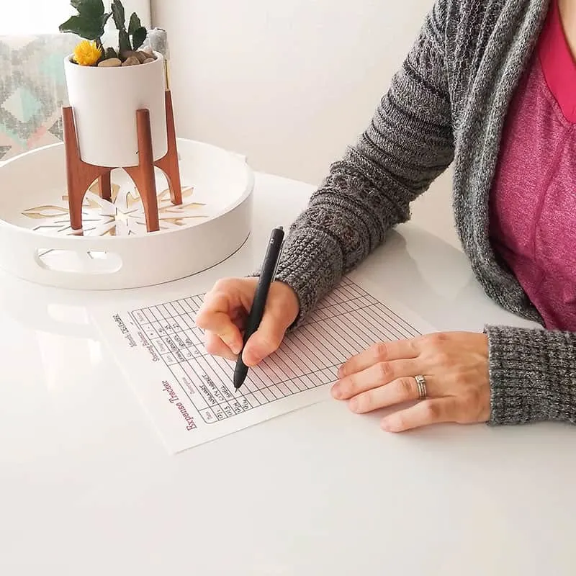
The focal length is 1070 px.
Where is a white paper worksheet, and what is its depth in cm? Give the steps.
Location: (209, 379)
Edges: (129, 379), (418, 332)
Size in the image = sqrt((418 - 129)**2 + (379 - 332)**2) = 293 px
Actual size ~ 25.4 cm
Distance = focal length * actual size / size in the image = 1070 * 25.4 / 293 = 92.8 cm
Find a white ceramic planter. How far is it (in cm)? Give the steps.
Location: (116, 109)
Edges: (116, 68), (117, 165)
Size in the image = sqrt((117 - 116)**2 + (165 - 68)**2) = 97 px
Actual size ~ 9.5 cm
Distance = focal length * actual size / size in the image = 1070 * 9.5 / 97 = 104.8 cm
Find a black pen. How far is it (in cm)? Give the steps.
Location: (260, 298)
Edges: (235, 389), (280, 226)
Size in the image = sqrt((280 - 235)**2 + (389 - 226)**2) = 169 px
Actual size ~ 14.5 cm
Distance = focal length * actual size / size in the image = 1070 * 14.5 / 169 = 91.8 cm
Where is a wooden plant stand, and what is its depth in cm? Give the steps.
Location: (137, 173)
Edges: (68, 178), (177, 160)
Size in the image = sqrt((177 - 68)**2 + (178 - 160)**2) = 110 px
Actual size ~ 11.2 cm
Distance = focal length * actual size / size in the image = 1070 * 11.2 / 110 = 108.9 cm
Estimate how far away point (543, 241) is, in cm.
98.6
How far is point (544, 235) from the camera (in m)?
0.98
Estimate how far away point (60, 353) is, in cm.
92.3
